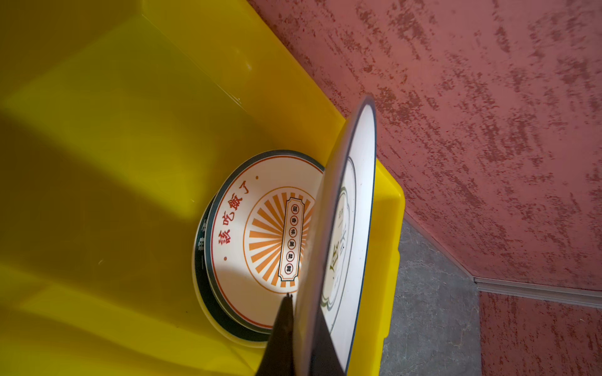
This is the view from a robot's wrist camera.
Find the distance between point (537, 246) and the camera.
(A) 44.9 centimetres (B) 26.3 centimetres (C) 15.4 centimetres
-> (A) 44.9 centimetres
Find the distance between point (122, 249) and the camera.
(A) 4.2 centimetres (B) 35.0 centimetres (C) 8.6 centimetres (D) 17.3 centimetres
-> (D) 17.3 centimetres
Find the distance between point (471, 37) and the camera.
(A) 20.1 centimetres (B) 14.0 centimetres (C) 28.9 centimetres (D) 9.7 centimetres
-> (A) 20.1 centimetres
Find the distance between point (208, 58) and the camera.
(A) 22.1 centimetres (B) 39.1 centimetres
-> (A) 22.1 centimetres
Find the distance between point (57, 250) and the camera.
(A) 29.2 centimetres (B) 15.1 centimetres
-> (B) 15.1 centimetres
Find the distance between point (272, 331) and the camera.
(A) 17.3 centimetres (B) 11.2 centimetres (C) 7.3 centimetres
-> (C) 7.3 centimetres
